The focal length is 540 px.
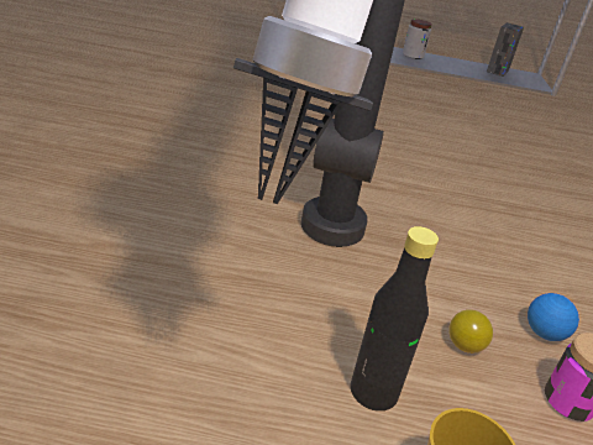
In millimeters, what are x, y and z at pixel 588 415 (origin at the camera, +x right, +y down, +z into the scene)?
(350, 230, 654)

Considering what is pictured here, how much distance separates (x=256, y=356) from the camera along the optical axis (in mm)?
683

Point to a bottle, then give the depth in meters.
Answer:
(394, 326), 0.566 meters

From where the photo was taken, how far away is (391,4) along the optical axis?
2.336 feet

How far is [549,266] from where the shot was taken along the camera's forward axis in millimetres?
929

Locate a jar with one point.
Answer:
(584,376)

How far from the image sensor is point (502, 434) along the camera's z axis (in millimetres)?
524

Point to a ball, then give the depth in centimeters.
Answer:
[552, 317], 73.8 centimeters

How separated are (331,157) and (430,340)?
0.30 meters

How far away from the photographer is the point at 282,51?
1.089ft

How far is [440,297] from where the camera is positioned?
2.700 feet

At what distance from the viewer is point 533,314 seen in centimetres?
75.9

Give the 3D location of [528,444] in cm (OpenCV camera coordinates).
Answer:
(26.6, 25.3, 62.9)

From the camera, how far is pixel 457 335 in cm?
71.2
